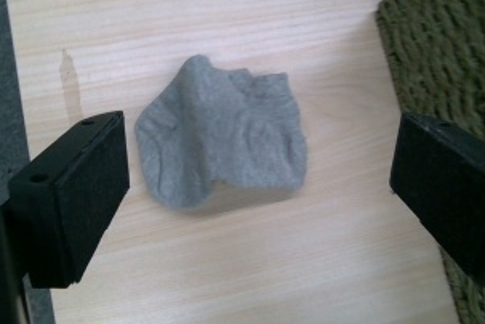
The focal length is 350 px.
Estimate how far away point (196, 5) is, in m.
0.23
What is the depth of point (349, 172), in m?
0.23
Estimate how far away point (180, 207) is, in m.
0.22
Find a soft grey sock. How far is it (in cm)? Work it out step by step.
Pixel: (218, 133)
Edge pixels: (138, 141), (298, 113)
Size in pixels = sqrt((298 - 138)^2 + (141 - 113)^2) = 162 px
Actual size: about 10.3 cm
Depth = focal length * actual size / size in pixels = 350 * 10.3 / 162 = 22.3 cm
